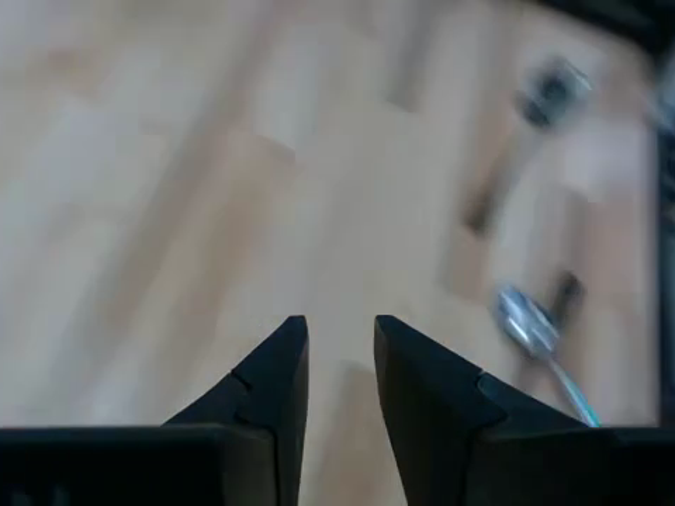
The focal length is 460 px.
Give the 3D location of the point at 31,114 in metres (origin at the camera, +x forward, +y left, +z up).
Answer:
(0.319, 0.227, 0.103)

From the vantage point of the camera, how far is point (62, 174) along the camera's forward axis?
30.7 centimetres

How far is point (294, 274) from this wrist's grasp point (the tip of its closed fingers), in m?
0.214

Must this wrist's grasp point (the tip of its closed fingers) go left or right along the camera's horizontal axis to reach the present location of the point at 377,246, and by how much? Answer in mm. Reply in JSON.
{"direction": "right", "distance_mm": 28}

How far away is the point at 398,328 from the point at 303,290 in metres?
0.223

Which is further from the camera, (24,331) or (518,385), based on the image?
(518,385)

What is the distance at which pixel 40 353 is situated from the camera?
0.853 feet

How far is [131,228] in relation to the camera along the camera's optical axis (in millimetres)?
305

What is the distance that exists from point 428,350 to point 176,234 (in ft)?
0.860

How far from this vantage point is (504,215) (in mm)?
388

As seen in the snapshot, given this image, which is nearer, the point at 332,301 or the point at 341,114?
the point at 332,301

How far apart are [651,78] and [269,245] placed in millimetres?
462

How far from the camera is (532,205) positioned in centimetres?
40.0

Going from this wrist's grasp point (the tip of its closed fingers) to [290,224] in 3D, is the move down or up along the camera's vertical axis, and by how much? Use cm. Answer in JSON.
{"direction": "up", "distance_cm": 4.1}

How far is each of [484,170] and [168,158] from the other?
0.860 feet

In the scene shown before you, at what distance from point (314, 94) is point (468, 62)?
167mm

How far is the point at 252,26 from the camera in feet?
1.327

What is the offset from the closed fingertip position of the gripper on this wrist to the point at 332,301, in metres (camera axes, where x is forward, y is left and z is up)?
(0.211, 0.005, -0.014)

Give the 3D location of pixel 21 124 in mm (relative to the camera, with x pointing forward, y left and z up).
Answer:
(314, 231, 94)

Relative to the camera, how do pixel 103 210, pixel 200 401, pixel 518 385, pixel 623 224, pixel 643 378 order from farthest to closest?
pixel 623 224, pixel 643 378, pixel 518 385, pixel 103 210, pixel 200 401

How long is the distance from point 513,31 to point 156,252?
1.391ft

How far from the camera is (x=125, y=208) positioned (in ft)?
1.014

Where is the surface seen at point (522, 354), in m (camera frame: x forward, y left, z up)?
(0.342, -0.134, -0.074)

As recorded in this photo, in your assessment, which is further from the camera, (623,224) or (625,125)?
(625,125)

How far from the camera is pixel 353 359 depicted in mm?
308

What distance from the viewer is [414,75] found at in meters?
0.428

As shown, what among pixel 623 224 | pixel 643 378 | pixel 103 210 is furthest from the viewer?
pixel 623 224
